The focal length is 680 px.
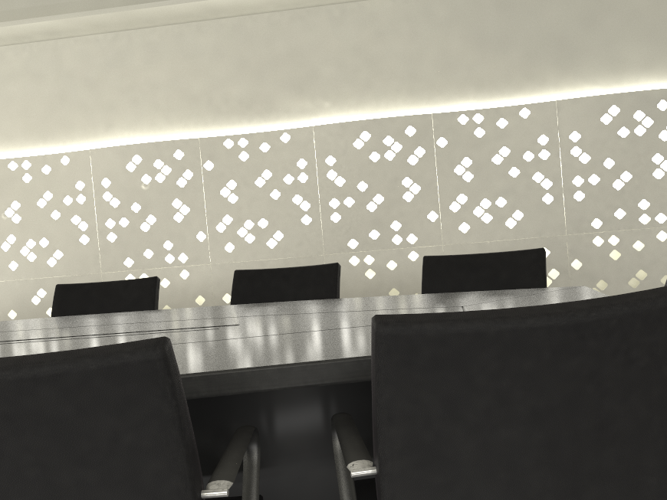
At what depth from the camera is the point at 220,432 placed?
139 cm

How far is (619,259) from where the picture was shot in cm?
324

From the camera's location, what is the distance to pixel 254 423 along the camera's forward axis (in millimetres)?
1390

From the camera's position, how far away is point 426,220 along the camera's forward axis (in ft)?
11.0

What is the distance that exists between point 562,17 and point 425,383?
2.96m

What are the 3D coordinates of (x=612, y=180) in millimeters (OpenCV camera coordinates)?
(1337, -335, 3224)

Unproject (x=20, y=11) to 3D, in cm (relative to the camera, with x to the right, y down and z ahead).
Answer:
(-168, -128, 370)

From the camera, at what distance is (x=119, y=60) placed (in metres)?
3.63

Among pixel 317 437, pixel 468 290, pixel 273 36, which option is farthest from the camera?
pixel 273 36

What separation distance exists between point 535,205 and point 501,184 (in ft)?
0.64

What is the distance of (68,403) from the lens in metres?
0.79

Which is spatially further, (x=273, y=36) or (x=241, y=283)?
(x=273, y=36)

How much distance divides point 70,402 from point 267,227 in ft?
8.84

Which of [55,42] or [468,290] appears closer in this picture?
[468,290]

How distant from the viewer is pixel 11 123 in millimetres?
3736

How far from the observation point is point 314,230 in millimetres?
3436

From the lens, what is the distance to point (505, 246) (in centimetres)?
328

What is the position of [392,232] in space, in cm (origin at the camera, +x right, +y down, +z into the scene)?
(30, -9, 340)

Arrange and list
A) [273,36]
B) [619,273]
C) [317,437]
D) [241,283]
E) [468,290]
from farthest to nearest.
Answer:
[273,36] → [619,273] → [241,283] → [468,290] → [317,437]

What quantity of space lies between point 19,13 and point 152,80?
833mm

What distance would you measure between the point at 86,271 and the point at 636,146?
112 inches

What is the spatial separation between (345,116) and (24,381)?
2.85 metres

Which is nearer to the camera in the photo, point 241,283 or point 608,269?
point 241,283
